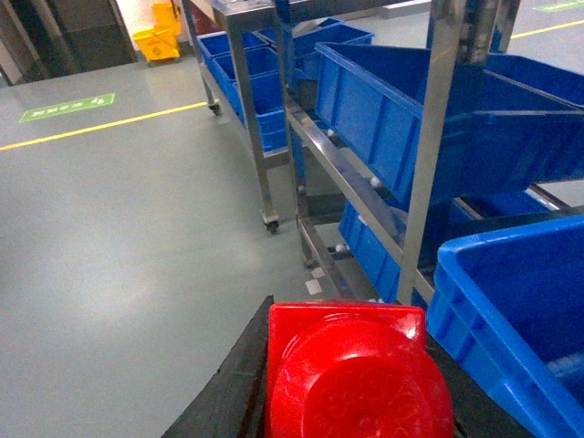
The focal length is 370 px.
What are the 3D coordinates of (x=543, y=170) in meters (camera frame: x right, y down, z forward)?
(0.419, -0.098, 0.616)

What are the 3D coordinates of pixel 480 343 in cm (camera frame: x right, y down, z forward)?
(14.0, 8.9, 27.7)

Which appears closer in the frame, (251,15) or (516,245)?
(516,245)

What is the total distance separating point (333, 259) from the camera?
1.15 m

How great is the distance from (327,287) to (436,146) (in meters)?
1.03

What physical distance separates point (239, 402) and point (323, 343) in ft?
0.06

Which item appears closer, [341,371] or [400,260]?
[341,371]

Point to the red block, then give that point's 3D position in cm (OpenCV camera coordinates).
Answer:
(357,382), at (1.0, 2.7, 6.3)

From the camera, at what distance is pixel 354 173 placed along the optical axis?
750mm

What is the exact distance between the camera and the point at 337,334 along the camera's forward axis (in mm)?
68

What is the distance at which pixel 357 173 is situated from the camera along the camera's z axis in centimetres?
74.9

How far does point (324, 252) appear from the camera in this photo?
116.7cm

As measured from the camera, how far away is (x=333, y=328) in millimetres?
70

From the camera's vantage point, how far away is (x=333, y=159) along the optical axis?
2.623 ft

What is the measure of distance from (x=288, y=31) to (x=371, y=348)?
0.98 meters

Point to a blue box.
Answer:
(520,309)

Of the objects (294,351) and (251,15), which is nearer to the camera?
(294,351)

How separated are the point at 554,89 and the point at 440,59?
90.9 cm

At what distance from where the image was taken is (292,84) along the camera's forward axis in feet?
3.25
